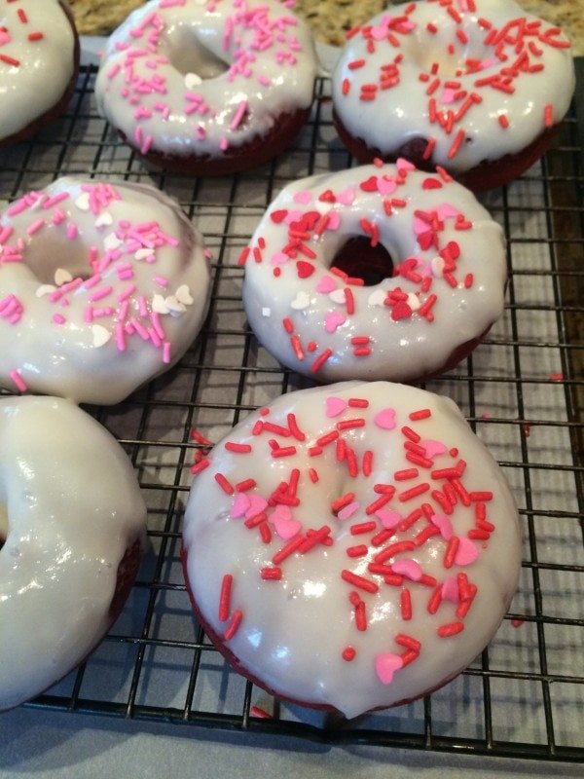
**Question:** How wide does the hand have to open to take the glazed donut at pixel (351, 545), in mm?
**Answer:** Around 82 millimetres across.

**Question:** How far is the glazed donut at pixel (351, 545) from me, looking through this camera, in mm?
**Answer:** The depth is 259 millimetres.

